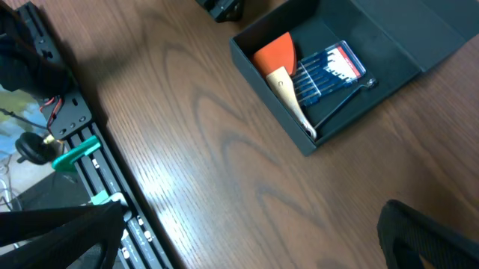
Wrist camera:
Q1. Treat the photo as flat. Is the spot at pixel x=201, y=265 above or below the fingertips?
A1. below

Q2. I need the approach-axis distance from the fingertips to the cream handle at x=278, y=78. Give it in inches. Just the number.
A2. 12

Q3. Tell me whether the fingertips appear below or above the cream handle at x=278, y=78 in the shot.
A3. below

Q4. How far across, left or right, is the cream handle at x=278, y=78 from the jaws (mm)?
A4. right 62

